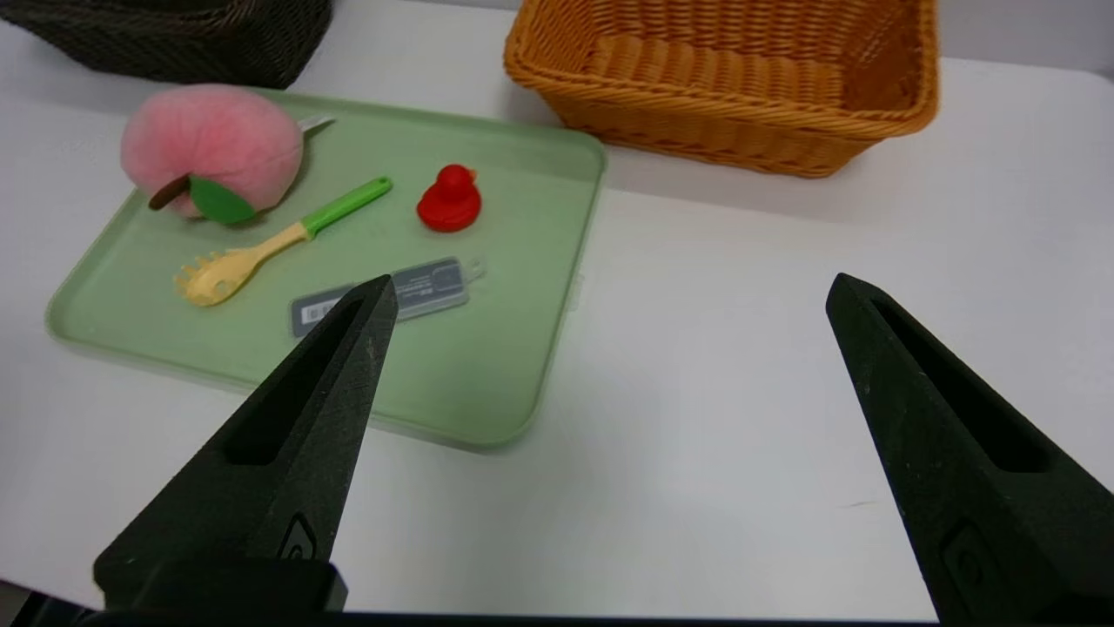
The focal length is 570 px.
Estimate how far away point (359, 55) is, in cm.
54.1
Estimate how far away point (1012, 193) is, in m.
0.419
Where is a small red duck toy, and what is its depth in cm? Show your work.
Position in the image: (450, 198)
Edges: (433, 229), (474, 171)
Size in pixels = √((474 - 433)² + (229 - 171)²) = 71 px
Physical size ≈ 5.3 cm
Distance = focal length × physical size / size in pixels = 570 × 5.3 / 71 = 42.5 cm
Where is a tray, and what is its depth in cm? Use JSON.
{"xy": [470, 353], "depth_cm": 38.5}
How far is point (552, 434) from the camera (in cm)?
35.8
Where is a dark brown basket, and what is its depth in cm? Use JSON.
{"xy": [241, 42], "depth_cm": 45.4}
